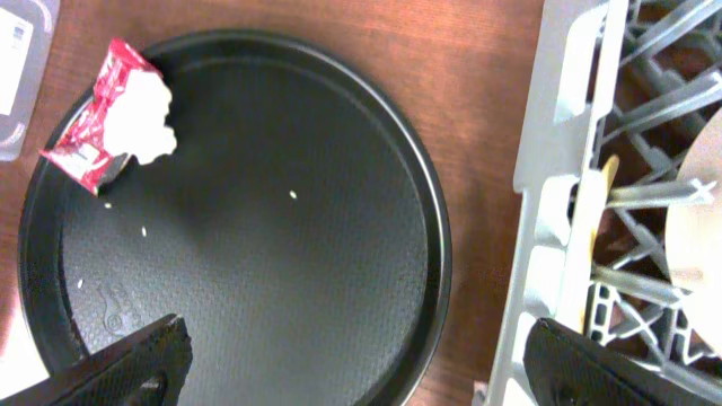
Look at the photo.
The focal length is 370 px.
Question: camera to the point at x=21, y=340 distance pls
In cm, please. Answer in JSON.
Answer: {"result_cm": 33.4}

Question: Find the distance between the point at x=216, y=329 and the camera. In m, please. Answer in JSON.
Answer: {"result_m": 0.304}

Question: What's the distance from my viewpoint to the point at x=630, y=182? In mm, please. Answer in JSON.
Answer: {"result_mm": 261}

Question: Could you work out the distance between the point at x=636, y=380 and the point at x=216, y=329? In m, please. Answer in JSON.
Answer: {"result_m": 0.303}

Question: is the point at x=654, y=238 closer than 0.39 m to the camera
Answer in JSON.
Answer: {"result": true}

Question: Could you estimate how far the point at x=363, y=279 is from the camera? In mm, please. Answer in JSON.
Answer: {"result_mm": 288}

